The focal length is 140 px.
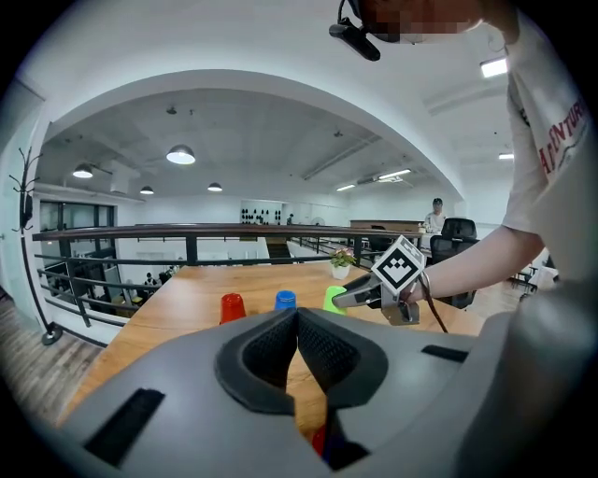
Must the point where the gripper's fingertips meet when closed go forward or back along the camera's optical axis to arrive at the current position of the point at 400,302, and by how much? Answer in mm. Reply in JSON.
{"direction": "forward", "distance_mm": 102}

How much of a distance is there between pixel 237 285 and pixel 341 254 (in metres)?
0.458

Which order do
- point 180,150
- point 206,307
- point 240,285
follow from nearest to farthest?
point 206,307 < point 240,285 < point 180,150

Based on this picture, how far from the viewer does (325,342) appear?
0.229 ft

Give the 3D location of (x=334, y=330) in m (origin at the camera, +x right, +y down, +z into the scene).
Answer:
(0.021, 0.050, 0.069)

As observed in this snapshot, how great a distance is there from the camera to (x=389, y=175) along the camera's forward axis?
3.806 m

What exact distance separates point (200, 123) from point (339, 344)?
14.039 feet

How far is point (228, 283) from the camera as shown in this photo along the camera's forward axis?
1.701 feet

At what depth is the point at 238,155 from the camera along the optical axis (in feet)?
13.330

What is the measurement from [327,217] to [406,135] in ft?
14.384

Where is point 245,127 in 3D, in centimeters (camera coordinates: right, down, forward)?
(-124.2, -275.5, 279.0)

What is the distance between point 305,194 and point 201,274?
17.993ft

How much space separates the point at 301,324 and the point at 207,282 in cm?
55.6

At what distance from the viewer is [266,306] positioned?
0.397m

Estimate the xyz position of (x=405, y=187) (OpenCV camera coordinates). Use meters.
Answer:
(3.750, -1.833, 4.000)

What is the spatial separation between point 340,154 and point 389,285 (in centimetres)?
455.5

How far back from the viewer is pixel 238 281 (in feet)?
1.797

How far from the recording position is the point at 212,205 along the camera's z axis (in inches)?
197.58

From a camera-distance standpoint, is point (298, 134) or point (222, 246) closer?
point (298, 134)

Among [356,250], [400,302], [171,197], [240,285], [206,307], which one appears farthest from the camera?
[171,197]

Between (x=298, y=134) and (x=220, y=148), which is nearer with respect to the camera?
(x=298, y=134)

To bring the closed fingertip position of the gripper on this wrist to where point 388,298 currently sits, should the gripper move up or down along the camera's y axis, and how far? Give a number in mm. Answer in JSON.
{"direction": "down", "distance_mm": 50}

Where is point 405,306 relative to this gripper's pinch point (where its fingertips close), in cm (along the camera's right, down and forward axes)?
(19.9, 7.3, 10.3)

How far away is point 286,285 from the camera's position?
55.5 cm

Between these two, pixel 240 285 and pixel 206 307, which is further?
pixel 240 285

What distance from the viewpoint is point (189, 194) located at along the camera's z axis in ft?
14.901

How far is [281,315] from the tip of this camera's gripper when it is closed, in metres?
0.026
